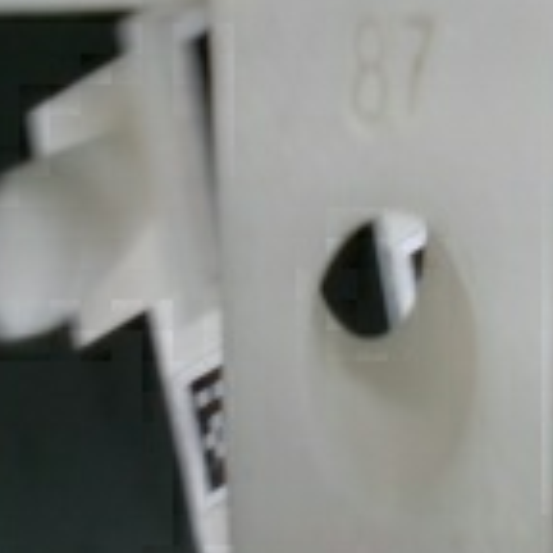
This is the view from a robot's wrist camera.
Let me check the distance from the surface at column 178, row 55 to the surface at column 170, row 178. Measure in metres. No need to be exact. About 0.01 m apart.
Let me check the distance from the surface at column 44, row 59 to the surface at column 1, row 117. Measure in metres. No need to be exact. About 0.02 m apart.
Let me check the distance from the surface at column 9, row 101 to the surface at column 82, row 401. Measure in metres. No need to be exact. About 0.06 m apart.
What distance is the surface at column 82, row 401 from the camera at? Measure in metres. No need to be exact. About 0.21 m.
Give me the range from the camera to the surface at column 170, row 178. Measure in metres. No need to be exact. Around 0.10 m.
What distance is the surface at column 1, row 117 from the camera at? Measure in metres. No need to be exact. 0.21 m.
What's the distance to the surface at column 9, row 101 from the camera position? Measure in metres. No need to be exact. The surface at column 9, row 101 sits about 0.21 m away.
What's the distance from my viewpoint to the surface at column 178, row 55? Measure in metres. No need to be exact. Roughly 0.10 m from the viewpoint.
